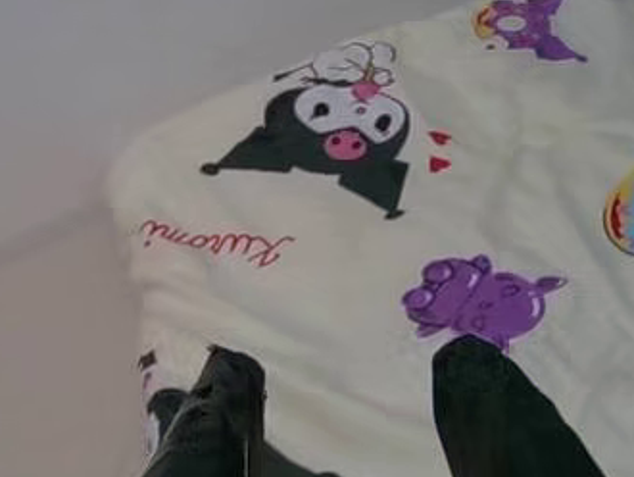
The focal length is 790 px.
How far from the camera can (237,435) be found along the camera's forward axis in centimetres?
8.4

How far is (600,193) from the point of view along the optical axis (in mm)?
662

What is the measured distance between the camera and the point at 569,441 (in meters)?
0.081

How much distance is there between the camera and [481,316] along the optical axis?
58.1 centimetres

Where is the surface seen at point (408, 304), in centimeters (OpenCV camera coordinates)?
(6.9, 5.2, 61.1)

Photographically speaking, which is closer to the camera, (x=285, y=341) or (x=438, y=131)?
(x=285, y=341)

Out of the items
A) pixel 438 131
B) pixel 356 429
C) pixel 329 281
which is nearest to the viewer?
pixel 356 429

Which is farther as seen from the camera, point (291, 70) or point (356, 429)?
point (291, 70)

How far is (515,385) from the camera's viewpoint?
0.092 m

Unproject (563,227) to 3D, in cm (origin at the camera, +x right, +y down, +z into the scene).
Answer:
(19.4, -0.7, 63.9)

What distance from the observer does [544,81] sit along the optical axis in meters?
0.806

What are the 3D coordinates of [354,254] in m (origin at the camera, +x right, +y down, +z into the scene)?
(0.031, 0.015, 0.675)

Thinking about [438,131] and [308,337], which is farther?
[438,131]

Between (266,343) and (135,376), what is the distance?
0.519ft

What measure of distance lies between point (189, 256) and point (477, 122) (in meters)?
0.308

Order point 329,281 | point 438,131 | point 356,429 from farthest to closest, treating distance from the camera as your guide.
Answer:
1. point 438,131
2. point 329,281
3. point 356,429

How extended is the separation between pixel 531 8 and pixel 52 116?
530 millimetres

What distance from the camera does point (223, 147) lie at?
812 mm

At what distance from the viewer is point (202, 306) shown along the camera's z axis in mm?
654

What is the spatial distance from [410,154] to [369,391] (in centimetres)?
29.2

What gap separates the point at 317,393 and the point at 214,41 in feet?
1.585

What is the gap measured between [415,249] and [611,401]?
0.214 metres

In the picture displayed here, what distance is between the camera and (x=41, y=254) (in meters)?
0.893
